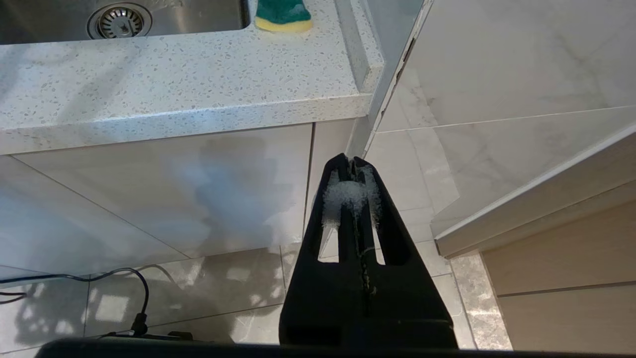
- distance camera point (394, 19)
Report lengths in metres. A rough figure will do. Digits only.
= 0.24
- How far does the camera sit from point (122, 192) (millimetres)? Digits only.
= 439
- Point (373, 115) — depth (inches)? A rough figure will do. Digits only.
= 12
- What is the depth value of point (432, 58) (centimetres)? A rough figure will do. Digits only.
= 24
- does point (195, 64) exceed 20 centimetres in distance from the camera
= yes
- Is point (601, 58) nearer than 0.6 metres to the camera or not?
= yes
